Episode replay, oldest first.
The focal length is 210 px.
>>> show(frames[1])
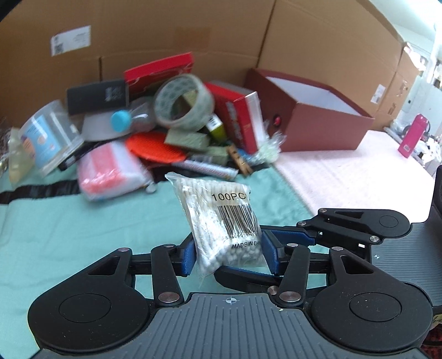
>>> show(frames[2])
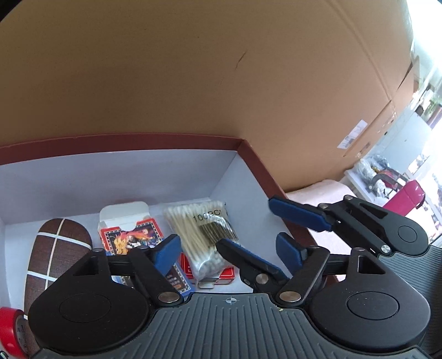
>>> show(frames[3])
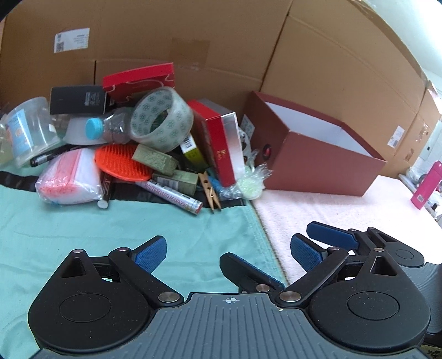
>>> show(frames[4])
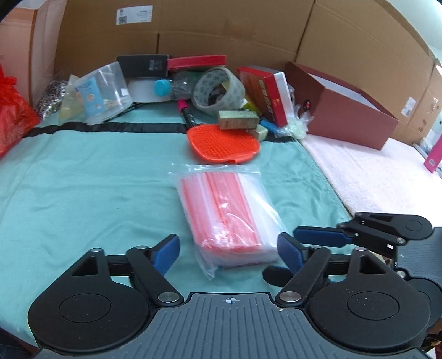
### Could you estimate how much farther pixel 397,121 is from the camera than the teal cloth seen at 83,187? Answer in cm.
Approximately 18.1 cm.

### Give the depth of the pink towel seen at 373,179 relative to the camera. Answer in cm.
Approximately 32.1 cm.

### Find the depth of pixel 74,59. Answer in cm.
Approximately 29.1 cm.

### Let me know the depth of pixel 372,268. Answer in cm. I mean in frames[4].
Approximately 7.0 cm.

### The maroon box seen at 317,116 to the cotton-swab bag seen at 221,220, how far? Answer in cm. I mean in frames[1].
Approximately 28.8 cm.

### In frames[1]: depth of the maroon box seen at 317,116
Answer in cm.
Approximately 32.2 cm.

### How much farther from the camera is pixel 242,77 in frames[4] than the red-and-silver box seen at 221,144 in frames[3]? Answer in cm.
13.2 cm.

